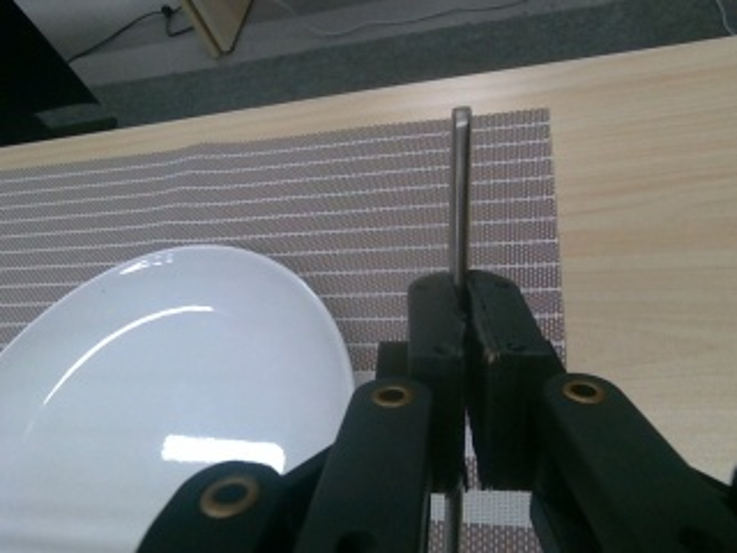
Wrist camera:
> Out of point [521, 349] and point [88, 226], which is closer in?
point [521, 349]
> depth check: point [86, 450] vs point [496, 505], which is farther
point [86, 450]
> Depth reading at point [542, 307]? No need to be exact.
~0.21 meters
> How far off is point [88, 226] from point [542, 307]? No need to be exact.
~0.28 meters
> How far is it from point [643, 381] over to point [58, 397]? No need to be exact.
~0.26 meters
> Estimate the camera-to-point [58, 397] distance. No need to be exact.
~0.25 meters
